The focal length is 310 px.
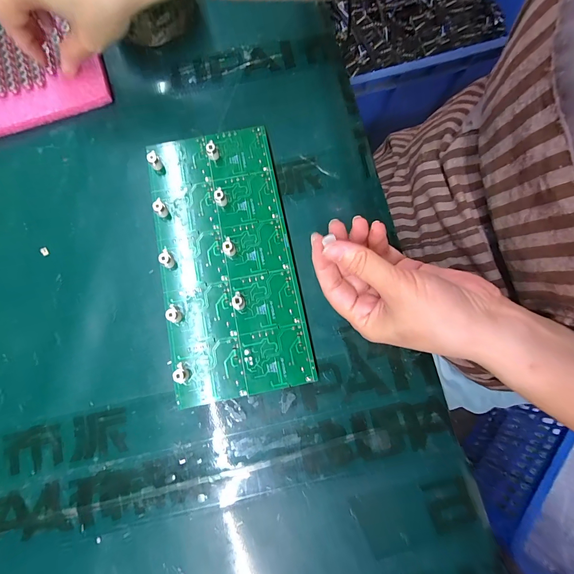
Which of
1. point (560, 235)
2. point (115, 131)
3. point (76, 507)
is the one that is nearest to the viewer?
point (560, 235)

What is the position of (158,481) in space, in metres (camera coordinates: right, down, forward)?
(-0.096, 0.145, 0.234)

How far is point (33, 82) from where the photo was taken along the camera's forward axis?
0.970 ft

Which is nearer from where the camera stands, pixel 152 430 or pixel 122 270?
pixel 152 430

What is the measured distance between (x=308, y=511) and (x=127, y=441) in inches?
5.73

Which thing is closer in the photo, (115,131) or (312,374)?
(312,374)

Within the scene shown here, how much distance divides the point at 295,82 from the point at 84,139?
0.21 meters

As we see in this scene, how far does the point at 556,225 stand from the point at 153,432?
0.31 m

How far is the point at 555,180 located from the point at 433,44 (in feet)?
3.00

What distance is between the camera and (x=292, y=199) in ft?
0.93

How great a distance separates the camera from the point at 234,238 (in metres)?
0.27

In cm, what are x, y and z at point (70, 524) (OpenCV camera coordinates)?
(-15.7, 17.2, 22.8)

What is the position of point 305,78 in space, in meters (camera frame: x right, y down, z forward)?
(0.019, -0.207, 0.312)

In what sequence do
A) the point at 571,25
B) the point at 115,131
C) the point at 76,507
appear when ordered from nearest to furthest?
the point at 571,25
the point at 76,507
the point at 115,131

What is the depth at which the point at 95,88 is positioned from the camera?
0.974 feet

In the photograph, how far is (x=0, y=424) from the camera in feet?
0.80

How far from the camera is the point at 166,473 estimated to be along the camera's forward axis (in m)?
0.23

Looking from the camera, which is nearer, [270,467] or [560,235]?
[560,235]

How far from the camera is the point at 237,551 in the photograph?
0.735 ft

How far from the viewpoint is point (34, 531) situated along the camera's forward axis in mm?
228

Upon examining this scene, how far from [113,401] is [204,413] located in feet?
0.24

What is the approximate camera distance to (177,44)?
1.072 ft

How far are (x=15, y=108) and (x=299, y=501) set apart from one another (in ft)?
1.38
